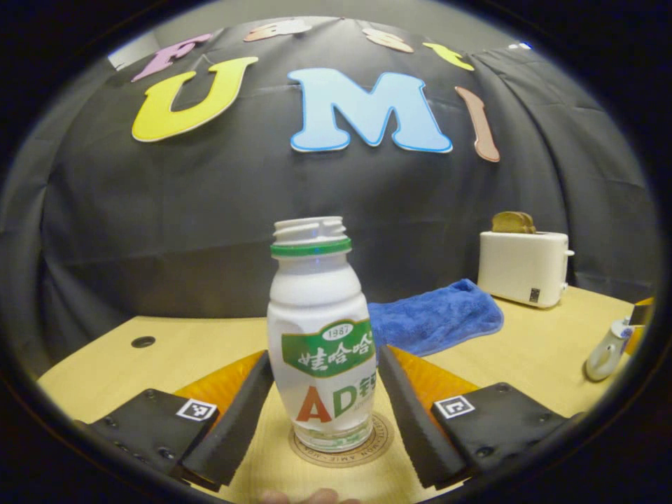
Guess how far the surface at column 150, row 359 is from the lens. Roughly 23.5 cm from the viewpoint.
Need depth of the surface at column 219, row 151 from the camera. That's 37.6 cm.
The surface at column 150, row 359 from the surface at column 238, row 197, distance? 38.8 cm or so.
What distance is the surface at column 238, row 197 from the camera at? Roughly 39.8 cm.
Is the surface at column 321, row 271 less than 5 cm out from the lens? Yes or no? No
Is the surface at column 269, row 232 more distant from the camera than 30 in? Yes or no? No
